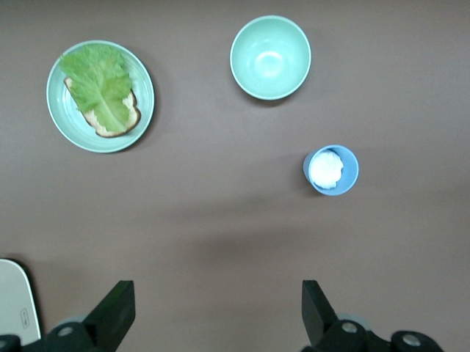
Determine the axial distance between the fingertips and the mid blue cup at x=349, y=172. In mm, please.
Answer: roughly 317mm
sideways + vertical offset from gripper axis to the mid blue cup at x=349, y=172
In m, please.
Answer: right 0.198m, up 0.046m
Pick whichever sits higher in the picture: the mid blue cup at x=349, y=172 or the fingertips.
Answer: the mid blue cup at x=349, y=172
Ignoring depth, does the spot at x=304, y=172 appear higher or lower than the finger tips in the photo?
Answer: higher
